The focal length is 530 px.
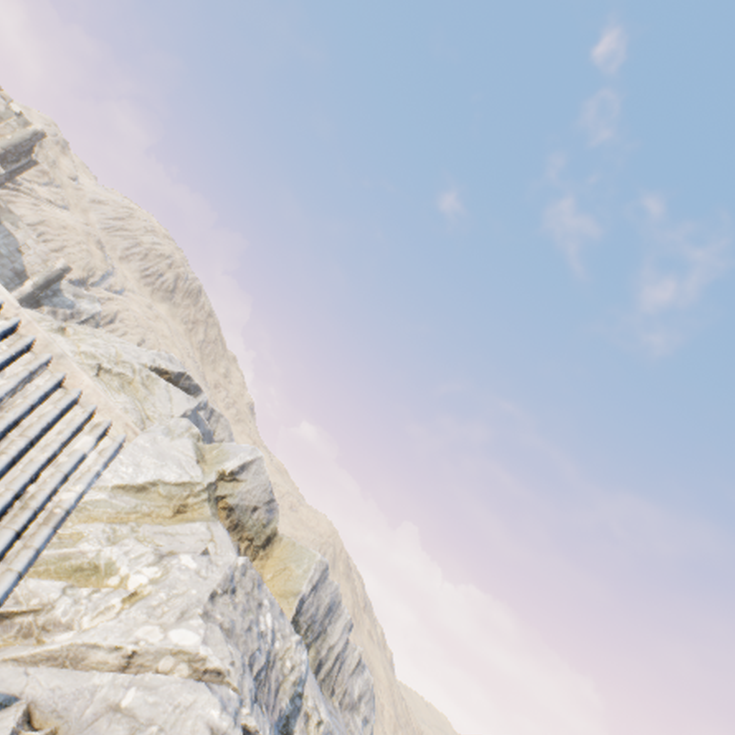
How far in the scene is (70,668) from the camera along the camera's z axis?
12955 millimetres

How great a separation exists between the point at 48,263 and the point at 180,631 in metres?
29.0

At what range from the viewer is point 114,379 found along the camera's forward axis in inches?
1268

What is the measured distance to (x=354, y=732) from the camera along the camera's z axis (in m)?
29.0

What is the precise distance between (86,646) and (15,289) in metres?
27.3

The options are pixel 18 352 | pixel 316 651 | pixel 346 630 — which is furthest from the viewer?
pixel 346 630

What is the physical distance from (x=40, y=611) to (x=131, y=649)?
287cm

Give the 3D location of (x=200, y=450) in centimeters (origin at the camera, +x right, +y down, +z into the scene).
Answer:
(-893, 430, 2789)

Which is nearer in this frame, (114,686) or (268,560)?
(114,686)

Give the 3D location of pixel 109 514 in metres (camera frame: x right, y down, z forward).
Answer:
(-10.86, 6.09, 22.13)

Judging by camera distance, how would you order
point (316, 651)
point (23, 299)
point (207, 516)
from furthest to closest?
point (23, 299)
point (316, 651)
point (207, 516)

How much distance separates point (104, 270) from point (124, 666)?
2858 inches

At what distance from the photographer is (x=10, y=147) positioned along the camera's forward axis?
111ft

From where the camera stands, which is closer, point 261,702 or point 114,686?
point 114,686

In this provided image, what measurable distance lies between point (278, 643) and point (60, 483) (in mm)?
18247

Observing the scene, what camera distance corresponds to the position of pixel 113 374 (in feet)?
106

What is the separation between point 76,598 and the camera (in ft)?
46.4

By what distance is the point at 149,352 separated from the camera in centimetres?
3932

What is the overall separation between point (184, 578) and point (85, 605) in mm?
2853

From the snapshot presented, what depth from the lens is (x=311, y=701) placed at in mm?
21740

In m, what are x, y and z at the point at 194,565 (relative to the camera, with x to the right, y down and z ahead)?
(-5.51, 6.16, 16.76)

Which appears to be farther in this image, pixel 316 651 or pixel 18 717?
pixel 316 651

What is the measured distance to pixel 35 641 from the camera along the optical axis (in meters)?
13.4
